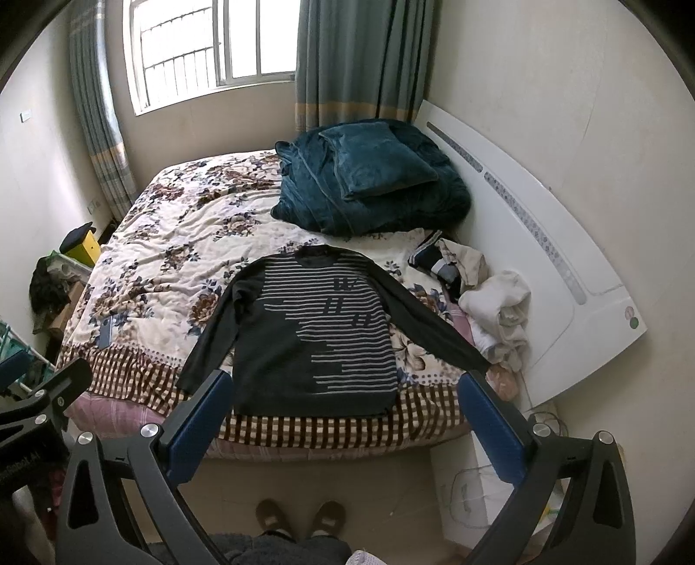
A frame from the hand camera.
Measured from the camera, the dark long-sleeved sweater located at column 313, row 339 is 76.6 cm away.
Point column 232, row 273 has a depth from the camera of 90.8 cm.
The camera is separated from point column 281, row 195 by 117.8 cm.
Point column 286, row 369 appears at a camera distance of 70.1 cm.
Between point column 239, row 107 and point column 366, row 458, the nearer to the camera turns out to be point column 366, row 458.
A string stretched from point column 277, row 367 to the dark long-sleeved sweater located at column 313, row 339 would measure 13.3 cm.
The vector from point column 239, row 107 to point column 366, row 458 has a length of 224.0 cm.
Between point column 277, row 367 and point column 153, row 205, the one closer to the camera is point column 277, row 367.
